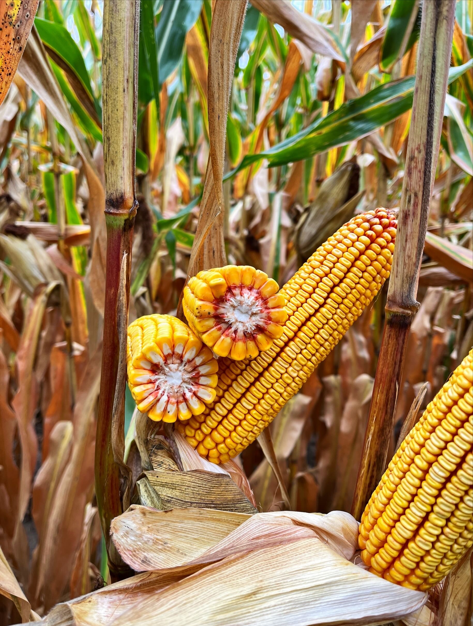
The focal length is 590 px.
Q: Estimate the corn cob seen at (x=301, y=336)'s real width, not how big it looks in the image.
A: Measured across, the corn cob seen at (x=301, y=336) comes to 5.0 cm.
